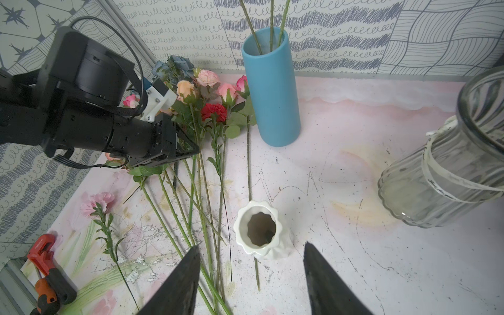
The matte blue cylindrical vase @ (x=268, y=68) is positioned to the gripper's right.
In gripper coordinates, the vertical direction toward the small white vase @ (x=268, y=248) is down.
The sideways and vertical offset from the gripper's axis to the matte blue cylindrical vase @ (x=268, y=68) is 2.5 cm right and 7.7 cm up.
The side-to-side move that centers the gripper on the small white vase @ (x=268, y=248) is 1.8 cm right.
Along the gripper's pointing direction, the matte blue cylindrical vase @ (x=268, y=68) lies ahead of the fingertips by 22.0 cm.
